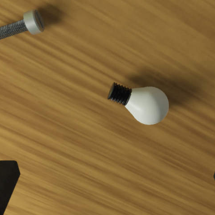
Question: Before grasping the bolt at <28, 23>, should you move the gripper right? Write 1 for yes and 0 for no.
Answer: 0

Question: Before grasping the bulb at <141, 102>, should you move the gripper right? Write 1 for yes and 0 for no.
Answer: 1

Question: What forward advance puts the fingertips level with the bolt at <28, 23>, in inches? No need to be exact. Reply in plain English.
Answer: Along the gripper's pointing direction, the bolt at <28, 23> lies ahead of the fingertips by 3 inches.

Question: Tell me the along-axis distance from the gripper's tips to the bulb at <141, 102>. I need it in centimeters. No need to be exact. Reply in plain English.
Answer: The gripper's remaining advance to be level with the bulb at <141, 102> is 5 centimeters.

